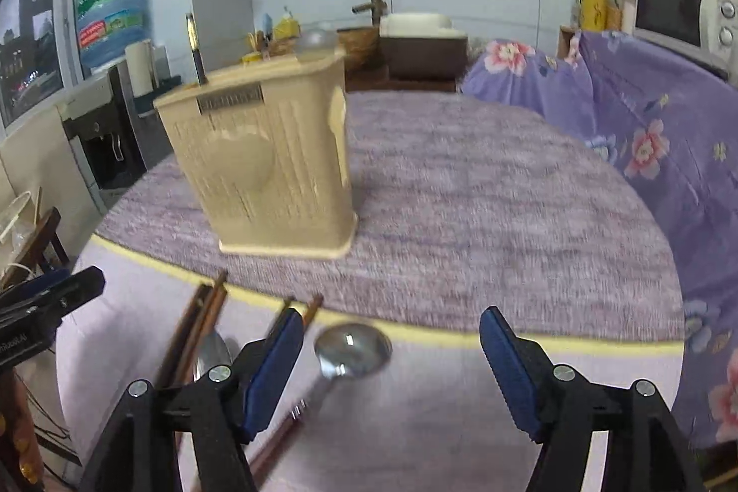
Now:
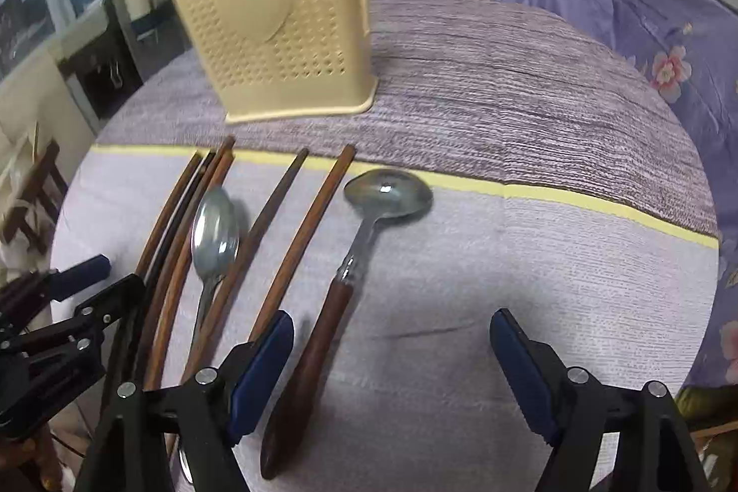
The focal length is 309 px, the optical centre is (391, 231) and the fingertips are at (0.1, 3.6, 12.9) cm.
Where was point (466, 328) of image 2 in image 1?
[426, 467]
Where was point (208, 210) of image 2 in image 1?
[206, 353]
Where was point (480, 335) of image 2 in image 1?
[439, 471]
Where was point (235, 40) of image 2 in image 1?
[224, 184]
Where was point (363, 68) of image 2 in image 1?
[342, 214]
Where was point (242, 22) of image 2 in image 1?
[229, 171]
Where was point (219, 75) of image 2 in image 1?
[210, 210]
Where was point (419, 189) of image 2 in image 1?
[378, 342]
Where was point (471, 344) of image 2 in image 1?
[432, 478]
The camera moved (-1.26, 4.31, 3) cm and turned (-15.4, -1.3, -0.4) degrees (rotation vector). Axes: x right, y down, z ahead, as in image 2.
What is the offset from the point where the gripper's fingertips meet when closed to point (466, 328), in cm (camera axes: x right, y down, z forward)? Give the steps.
Same point in image 1: (426, 467)
Lens distortion: large, but it mostly cancels out here
Without the rotation = (426, 467) rotated by (15.4, 1.3, 0.4) degrees = (426, 356)
Disparity in x = 426 - 466 = -40 px
Pixels from centre = 426 - 391 = 35 px
Depth = (focal length * move right - pixels from centre * move ahead) / disparity = (309 * (-1.26) - 35 * 3) / (-40) = (-389.34 - 105) / (-40) = -494.34 / (-40) = 12.4 cm
Right of the camera ≈ 3.1 cm
Down from the camera ≈ 4.1 cm
Offset = (right, down, depth) - fingertips = (3.1, 4.1, 12.4) - (0.1, 3.6, 12.9) = (3.0, 0.5, -0.5) cm
Would closing now pinch that exact spot? maybe
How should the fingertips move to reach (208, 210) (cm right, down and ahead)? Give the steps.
Same point in image 1: (206, 353)
Lens distortion: too large to triangulate
Estimated depth ≈ 14.6 cm
Right of the camera ≈ -10.0 cm
Down from the camera ≈ -1.1 cm
Offset = (right, down, depth) - fingertips = (-10.0, -1.1, 14.6) - (0.1, 3.6, 12.9) = (-10.1, -4.7, 1.7) cm
Would closing now pinch that exact spot? no
